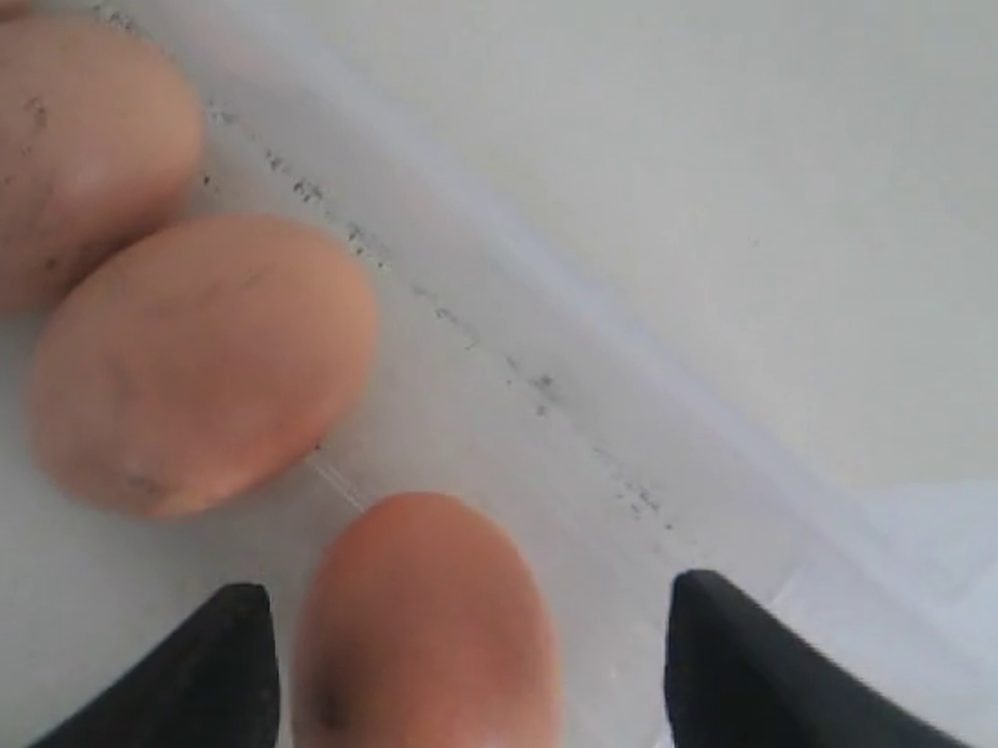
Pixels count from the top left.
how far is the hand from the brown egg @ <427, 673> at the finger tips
Looks like 0.7 centimetres.
